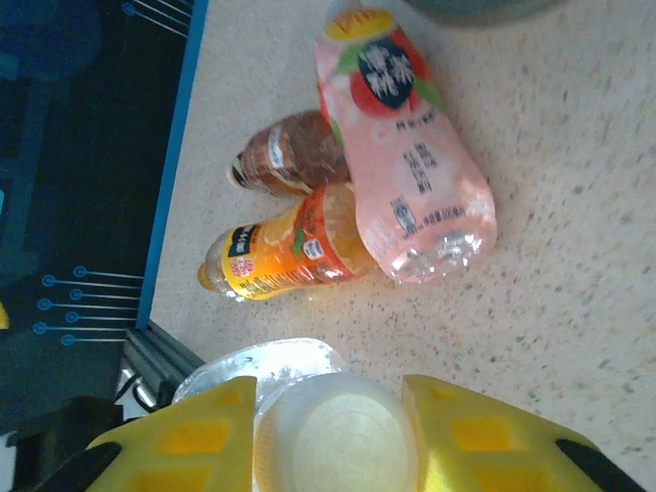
the pink bottle at (405, 175) z distance from camera	18.4 centimetres
the spot at pixel (582, 407) distance from viewpoint	16.9 centimetres
estimated depth of the orange bottle at (286, 250)	25.1 centimetres
the brown bottle at (291, 155) camera depth	26.3 centimetres
the spot at pixel (415, 39) z-depth	27.5 centimetres
camera-to-spot at pixel (451, 289) distance	22.5 centimetres
